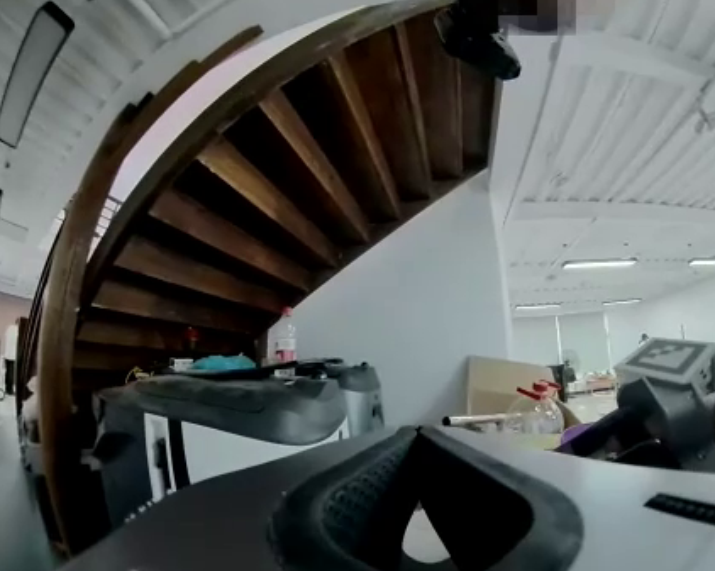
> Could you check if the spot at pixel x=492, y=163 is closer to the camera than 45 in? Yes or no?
No
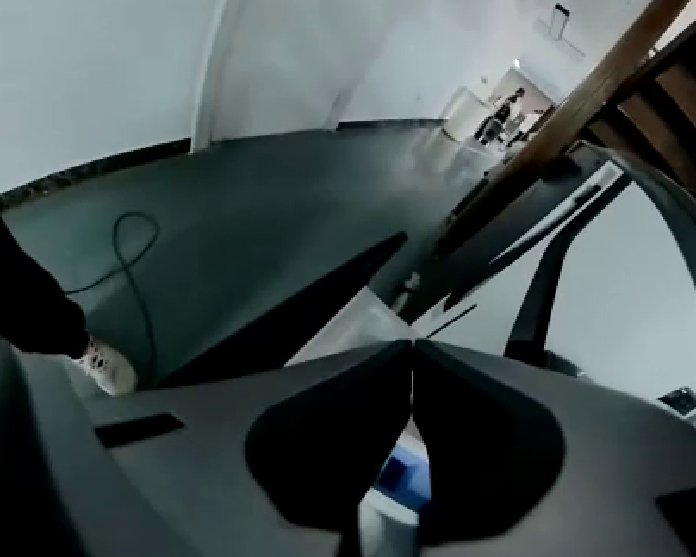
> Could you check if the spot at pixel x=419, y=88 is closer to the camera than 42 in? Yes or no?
No
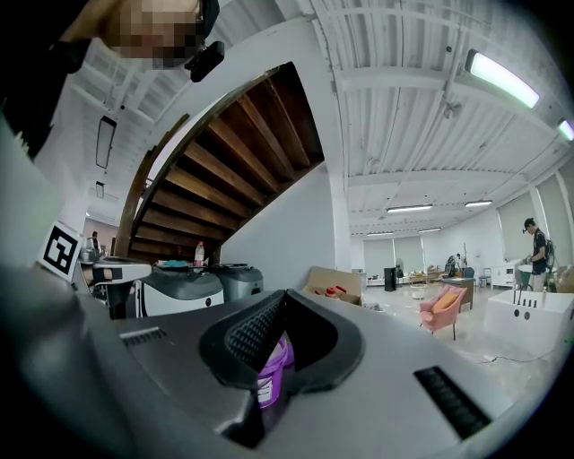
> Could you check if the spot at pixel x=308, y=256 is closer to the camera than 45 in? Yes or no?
No
